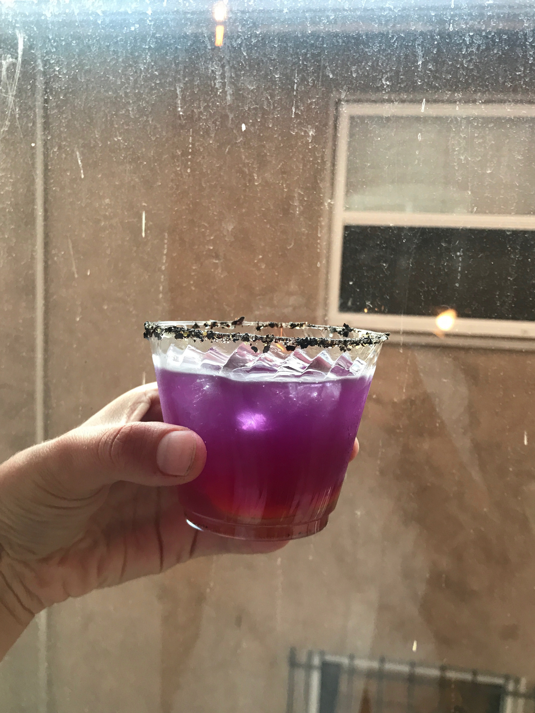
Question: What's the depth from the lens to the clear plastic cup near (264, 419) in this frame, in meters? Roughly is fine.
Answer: 0.28 m

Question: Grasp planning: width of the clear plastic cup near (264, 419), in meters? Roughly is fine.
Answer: 0.08 m

